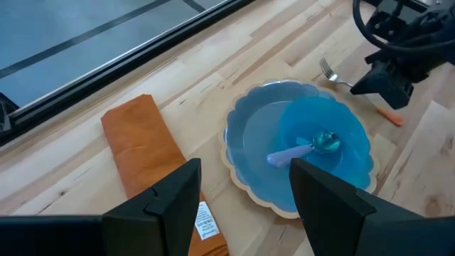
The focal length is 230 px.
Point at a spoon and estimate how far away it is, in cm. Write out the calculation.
Location: (325, 143)
Edge pixels: (266, 159), (338, 138)
Size in pixels = sqrt((338 - 266)^2 + (159 - 138)^2) = 75 px
Physical size ≈ 10.5 cm
Distance from the camera = focal length * physical size / size in pixels = 230 * 10.5 / 75 = 32.2 cm
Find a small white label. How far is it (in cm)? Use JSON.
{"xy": [206, 224], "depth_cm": 25.4}
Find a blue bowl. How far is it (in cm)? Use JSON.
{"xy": [313, 114], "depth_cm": 34.2}
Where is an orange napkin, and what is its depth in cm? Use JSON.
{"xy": [144, 148], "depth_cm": 29.5}
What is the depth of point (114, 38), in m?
1.826
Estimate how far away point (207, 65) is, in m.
0.410
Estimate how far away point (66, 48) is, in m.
1.729
